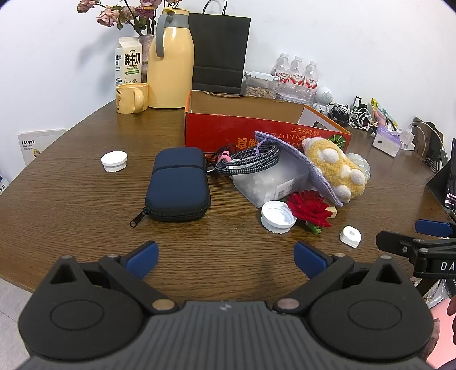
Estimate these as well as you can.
**Not the length, the width: how wide is the upturned white cap?
[A] 0.036 m
[B] 0.073 m
[C] 0.018 m
[D] 0.009 m**
A

**How far is the red rose at pixel [309, 209] located from the dark blue zip case at pixel [178, 187]?
[A] 0.147 m
[B] 0.094 m**
A

**Estimate how far from the lens the dark blue zip case is.
[A] 0.231 m
[B] 0.486 m**
A

